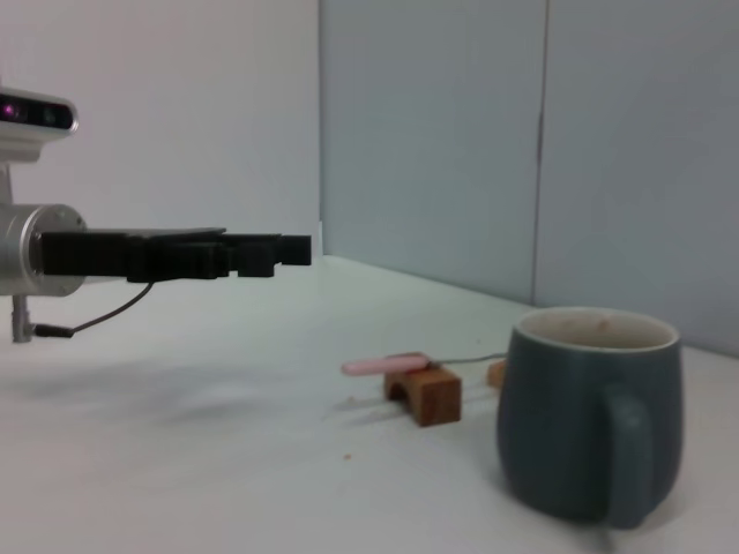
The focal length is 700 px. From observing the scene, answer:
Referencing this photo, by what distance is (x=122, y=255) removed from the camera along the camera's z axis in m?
0.414

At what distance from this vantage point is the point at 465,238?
806 millimetres

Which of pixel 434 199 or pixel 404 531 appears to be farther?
pixel 434 199

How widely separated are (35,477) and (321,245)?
26.55 inches

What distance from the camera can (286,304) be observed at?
0.757 metres

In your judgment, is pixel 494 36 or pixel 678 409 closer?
pixel 678 409

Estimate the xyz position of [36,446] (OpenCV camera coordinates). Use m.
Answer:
(-0.203, 0.100, 0.421)

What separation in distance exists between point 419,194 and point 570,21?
0.276 meters

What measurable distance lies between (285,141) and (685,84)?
0.539m

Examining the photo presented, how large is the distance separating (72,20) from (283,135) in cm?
28.9

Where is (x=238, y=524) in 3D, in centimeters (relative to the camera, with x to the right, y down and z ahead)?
(-6.7, 11.8, 33.9)

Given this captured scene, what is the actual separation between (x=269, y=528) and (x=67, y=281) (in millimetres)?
205

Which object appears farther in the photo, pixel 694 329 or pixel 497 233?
pixel 497 233

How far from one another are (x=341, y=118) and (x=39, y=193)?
385 millimetres

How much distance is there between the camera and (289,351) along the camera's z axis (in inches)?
23.59

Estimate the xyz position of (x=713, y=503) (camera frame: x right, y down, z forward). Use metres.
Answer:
(0.171, 0.115, 0.360)

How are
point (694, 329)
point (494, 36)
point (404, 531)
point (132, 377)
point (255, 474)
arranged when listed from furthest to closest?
1. point (494, 36)
2. point (694, 329)
3. point (132, 377)
4. point (255, 474)
5. point (404, 531)

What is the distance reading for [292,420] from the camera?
1.500ft

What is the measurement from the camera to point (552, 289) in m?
0.719

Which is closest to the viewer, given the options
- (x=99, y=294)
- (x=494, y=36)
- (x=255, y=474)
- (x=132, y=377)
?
(x=255, y=474)

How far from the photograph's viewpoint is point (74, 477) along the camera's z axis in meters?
0.385

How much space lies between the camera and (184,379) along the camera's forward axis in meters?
0.531

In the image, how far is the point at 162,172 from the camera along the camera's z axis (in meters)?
0.870
